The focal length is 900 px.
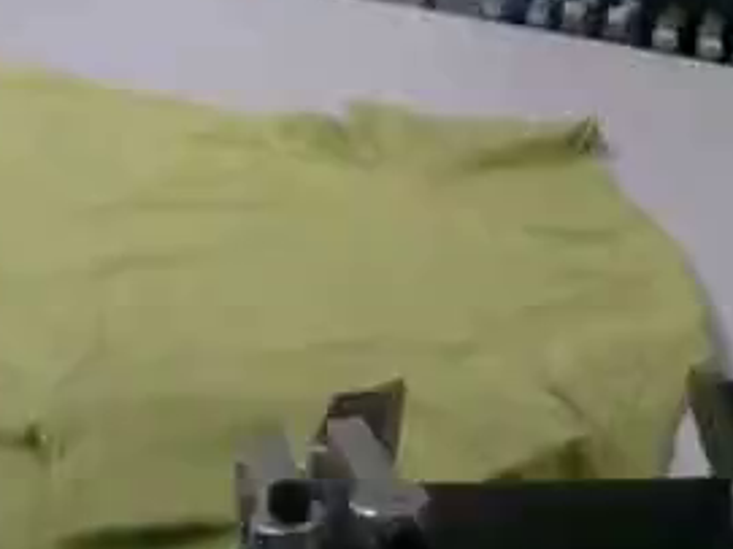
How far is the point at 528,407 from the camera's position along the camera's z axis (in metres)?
0.317

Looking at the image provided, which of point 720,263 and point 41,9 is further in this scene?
point 41,9

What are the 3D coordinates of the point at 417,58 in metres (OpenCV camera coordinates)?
(0.037, -0.154, 0.633)

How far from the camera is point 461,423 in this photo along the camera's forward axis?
31.5 cm

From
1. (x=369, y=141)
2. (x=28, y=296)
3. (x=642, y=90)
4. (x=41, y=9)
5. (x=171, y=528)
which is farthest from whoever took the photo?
(x=41, y=9)

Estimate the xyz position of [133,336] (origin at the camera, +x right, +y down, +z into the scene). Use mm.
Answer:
(-87, 23, 370)

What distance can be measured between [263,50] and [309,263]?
0.277 metres

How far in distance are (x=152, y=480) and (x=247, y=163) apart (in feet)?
0.745

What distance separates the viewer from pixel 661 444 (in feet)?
1.007

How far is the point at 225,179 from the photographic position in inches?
18.94

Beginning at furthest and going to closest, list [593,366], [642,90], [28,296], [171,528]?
1. [642,90]
2. [28,296]
3. [593,366]
4. [171,528]

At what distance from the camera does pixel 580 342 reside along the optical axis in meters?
0.350

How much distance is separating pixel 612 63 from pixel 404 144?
0.215 metres

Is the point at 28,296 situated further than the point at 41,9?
No

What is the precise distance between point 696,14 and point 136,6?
3.510 feet

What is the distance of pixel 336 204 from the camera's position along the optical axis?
459 mm

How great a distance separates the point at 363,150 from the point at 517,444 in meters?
0.248

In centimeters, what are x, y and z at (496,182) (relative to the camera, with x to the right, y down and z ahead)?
(7.0, -4.9, 47.7)

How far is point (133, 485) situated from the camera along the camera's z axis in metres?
0.304

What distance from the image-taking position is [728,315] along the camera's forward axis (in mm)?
379

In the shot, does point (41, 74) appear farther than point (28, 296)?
Yes

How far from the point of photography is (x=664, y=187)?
47.5cm

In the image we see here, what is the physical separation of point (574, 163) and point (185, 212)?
20.9 centimetres
